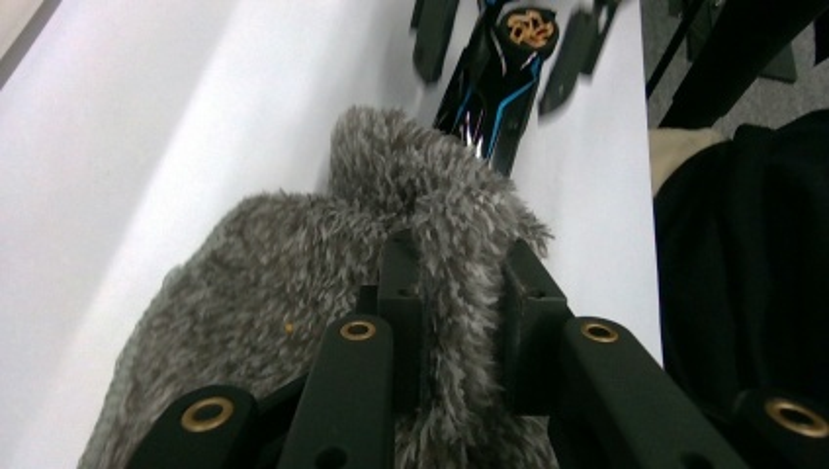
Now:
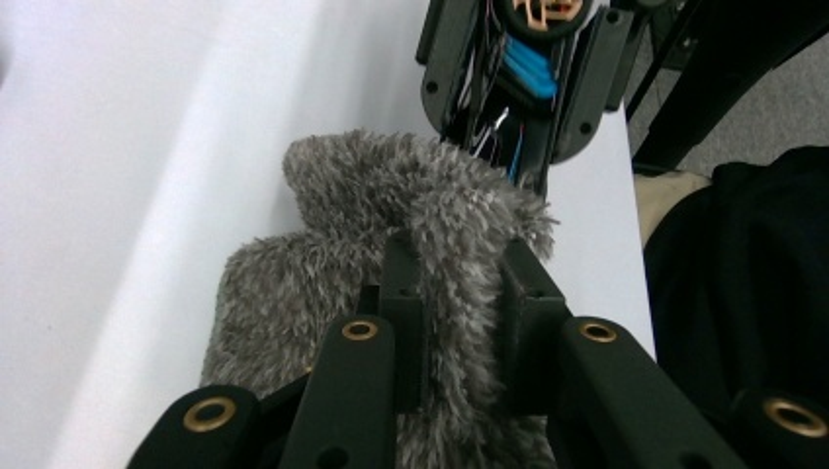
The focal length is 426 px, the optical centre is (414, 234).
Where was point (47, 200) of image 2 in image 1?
[110, 72]
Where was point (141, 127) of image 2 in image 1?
[194, 20]
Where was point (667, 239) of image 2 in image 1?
[680, 185]
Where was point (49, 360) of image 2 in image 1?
[105, 199]
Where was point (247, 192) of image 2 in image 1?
[284, 79]
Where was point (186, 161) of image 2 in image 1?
[232, 50]
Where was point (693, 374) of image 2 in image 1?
[694, 299]
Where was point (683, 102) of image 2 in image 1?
[708, 69]
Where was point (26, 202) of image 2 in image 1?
[91, 73]
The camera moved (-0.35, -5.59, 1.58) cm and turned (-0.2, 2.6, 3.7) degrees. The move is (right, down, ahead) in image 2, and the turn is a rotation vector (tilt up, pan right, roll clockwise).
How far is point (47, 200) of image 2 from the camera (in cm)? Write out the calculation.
Same point in image 1: (110, 72)
Lens distortion: small
Without the rotation = (110, 72) rotated by (0.2, -2.6, -3.7) degrees = (69, 86)
Disparity in y = 86 - 200 = -114 px
Pixels from centre = 86 - 234 = -148 px
Depth = (focal length * move down - pixels from centre * move ahead) / disparity = (426 * (-5.59) - (-148) * 1.58) / (-114) = (-2381.34 - (-233.84)) / (-114) = -2147.5 / (-114) = 18.8 cm
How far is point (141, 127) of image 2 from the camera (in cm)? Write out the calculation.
Same point in image 1: (194, 20)
Lens distortion: small
Without the rotation = (194, 20) rotated by (0.2, -2.6, -3.7) degrees = (155, 28)
Disparity in y = 28 - 127 = -99 px
Pixels from centre = 28 - 234 = -206 px
Depth = (focal length * move down - pixels from centre * move ahead) / disparity = (426 * (-5.59) - (-206) * 1.58) / (-99) = (-2381.34 - (-325.48)) / (-99) = -2055.86 / (-99) = 20.8 cm
